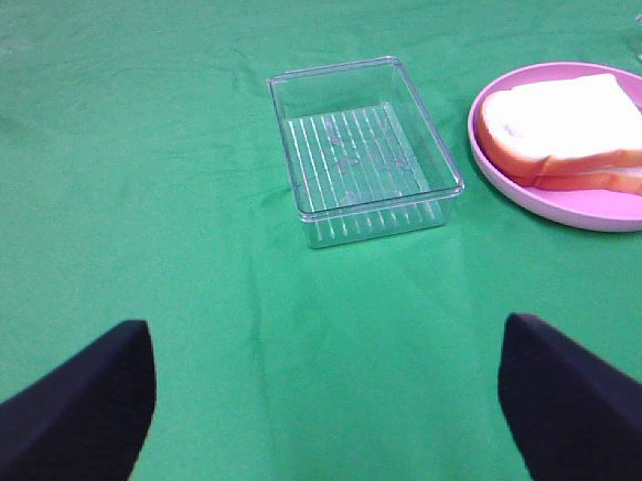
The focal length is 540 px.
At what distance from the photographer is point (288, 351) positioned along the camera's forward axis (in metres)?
0.395

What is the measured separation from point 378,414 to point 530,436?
0.267 m

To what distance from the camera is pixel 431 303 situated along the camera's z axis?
41.5cm

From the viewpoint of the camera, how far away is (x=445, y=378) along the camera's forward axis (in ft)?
1.241

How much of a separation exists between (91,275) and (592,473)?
42.3 centimetres

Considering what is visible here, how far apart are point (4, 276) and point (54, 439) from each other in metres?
0.425

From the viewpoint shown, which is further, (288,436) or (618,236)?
(618,236)

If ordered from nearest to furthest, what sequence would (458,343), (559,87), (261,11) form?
(458,343)
(559,87)
(261,11)

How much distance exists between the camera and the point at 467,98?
566 mm

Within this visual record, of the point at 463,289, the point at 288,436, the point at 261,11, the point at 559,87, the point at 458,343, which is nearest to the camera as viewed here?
the point at 288,436

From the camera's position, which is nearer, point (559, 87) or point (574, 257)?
point (574, 257)

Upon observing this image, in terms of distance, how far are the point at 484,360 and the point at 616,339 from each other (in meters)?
0.096

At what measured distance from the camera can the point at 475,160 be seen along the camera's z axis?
1.666 ft

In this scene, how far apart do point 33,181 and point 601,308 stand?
1.636 ft

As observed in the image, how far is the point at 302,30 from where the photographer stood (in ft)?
2.179

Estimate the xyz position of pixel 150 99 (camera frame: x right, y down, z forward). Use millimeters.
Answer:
(-184, -152, 586)

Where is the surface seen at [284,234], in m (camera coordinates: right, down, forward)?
(-0.031, -0.005, 0.462)

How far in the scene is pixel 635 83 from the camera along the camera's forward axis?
1.721 feet

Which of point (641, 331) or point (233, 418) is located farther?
point (641, 331)

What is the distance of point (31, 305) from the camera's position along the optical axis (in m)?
0.429

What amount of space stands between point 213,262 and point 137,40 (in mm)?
367

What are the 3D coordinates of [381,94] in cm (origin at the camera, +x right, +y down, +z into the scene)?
(6.3, -15.3, 56.0)

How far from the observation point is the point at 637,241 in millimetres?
443
